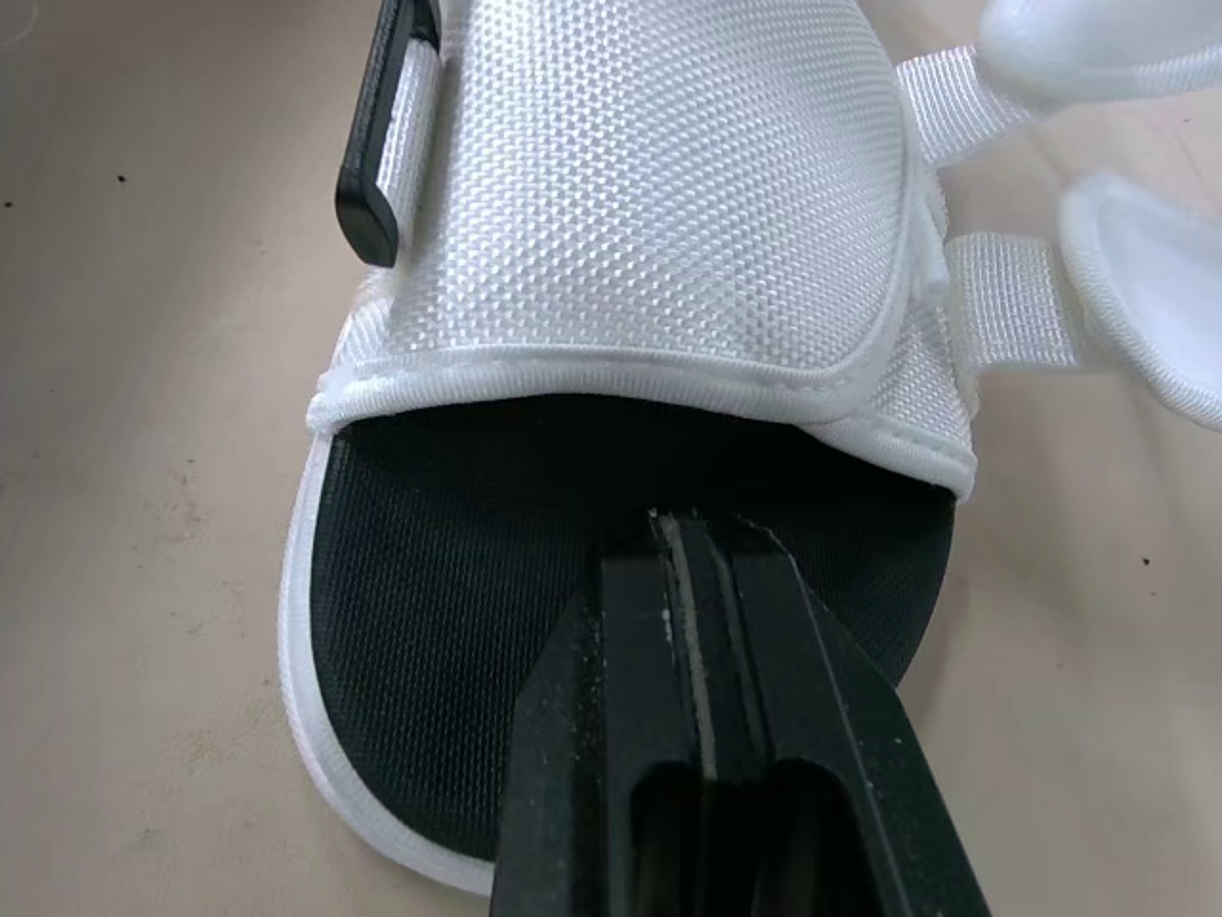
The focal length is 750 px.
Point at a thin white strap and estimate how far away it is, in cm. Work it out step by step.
Position in the image: (961, 113)
Edge pixels: (957, 48), (989, 143)
Apparent size = √((989 - 957)² + (143 - 48)²) = 100 px
Real size ≈ 1.8 cm
Distance = focal length × real size / apparent size = 750 × 1.8 / 100 = 13.5 cm
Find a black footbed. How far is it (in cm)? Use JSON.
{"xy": [464, 514], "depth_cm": 9.3}
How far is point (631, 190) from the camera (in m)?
0.09
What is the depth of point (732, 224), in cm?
9.3
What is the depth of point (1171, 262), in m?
0.12
